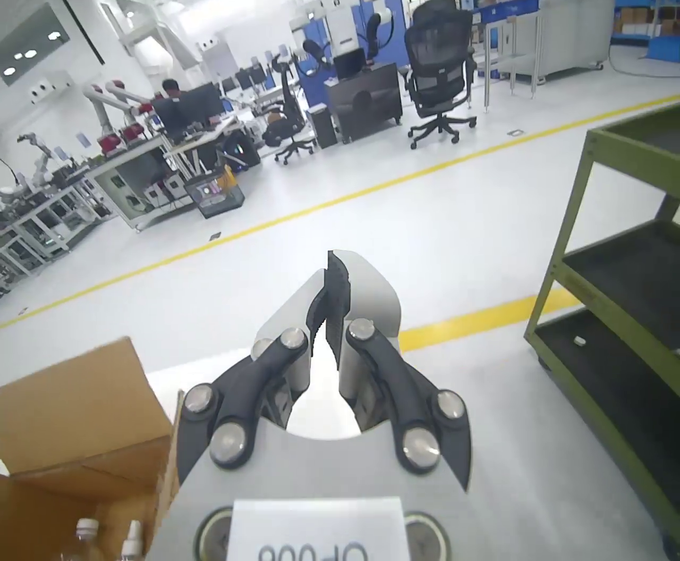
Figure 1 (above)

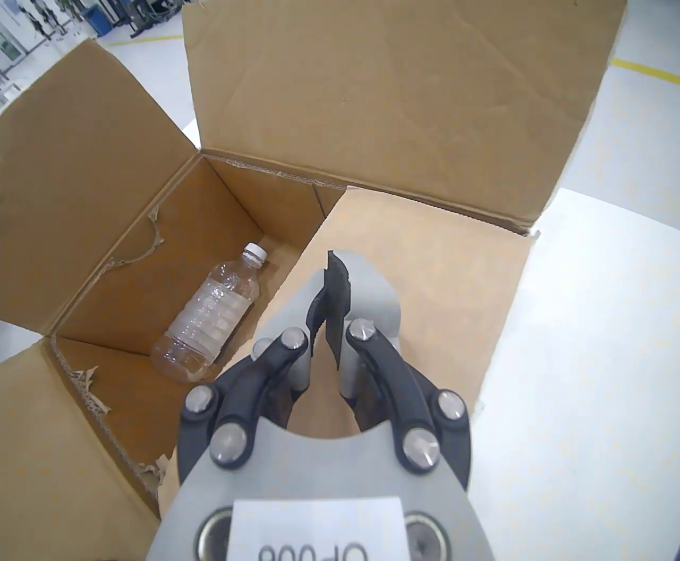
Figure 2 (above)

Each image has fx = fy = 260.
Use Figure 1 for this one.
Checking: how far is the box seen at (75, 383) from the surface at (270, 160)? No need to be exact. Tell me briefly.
Roughly 406 centimetres.
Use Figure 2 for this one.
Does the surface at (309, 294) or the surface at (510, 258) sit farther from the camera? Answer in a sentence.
The surface at (510, 258), it's more distant.
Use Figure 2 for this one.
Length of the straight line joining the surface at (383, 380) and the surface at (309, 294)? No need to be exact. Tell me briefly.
Looks like 5 centimetres.
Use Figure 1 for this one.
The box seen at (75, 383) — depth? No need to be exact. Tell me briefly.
Approximately 26 centimetres.
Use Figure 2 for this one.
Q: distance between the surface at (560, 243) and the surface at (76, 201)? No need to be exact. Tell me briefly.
Somewhere around 48 centimetres.
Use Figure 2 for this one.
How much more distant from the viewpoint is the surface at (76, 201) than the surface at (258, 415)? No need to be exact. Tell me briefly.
Around 13 centimetres deeper.
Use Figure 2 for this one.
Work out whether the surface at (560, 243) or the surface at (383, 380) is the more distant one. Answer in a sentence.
The surface at (560, 243), it's more distant.
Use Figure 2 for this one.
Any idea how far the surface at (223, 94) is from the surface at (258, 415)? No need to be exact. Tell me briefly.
About 25 centimetres, straight-line.
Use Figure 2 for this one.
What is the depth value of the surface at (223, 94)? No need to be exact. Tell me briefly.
Estimated at 21 centimetres.
